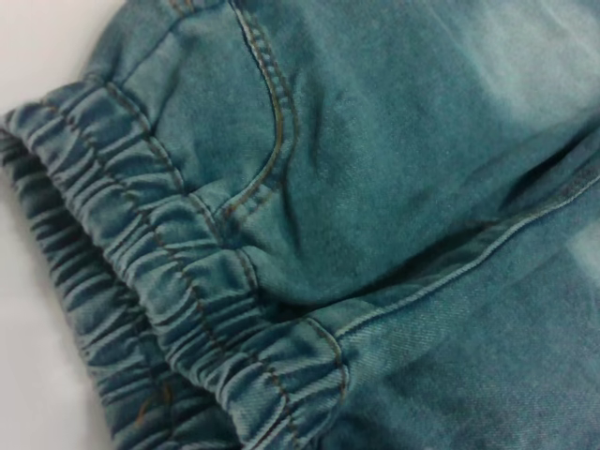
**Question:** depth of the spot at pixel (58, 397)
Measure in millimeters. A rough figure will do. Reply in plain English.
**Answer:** 182 millimeters, roughly.

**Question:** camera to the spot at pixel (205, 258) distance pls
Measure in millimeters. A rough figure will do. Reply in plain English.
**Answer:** About 199 millimeters.

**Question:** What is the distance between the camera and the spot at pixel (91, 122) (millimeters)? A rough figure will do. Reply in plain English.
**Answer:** Its depth is about 199 millimeters.

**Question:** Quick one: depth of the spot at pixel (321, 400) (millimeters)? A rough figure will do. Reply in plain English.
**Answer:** Maybe 190 millimeters.

